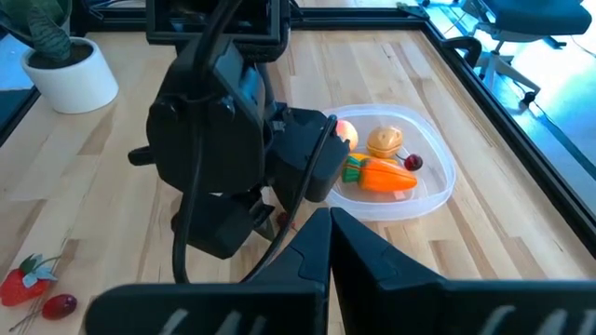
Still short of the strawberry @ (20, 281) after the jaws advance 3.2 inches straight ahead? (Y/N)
Y
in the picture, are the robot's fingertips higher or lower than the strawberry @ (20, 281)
Higher
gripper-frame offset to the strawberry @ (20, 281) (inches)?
Left by 10.5 inches, down by 5.3 inches, forward by 4.9 inches
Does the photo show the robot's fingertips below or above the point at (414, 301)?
Above
